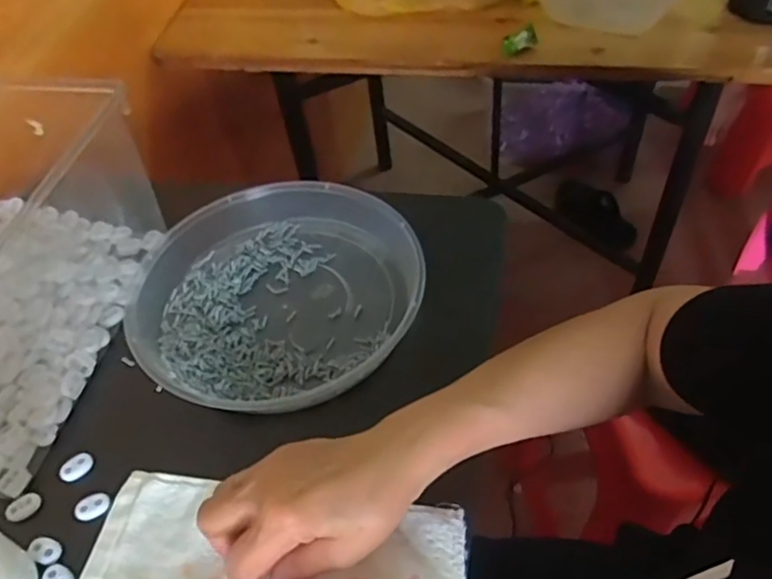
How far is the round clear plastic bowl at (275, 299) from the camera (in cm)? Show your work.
Edges: (129, 299), (423, 299)
Actual size: about 24.1 cm
Apparent size = 423 - 129 = 294 px
Focal length: about 620 px
Distance = focal length * actual size / apparent size = 620 * 24.1 / 294 = 50.8 cm
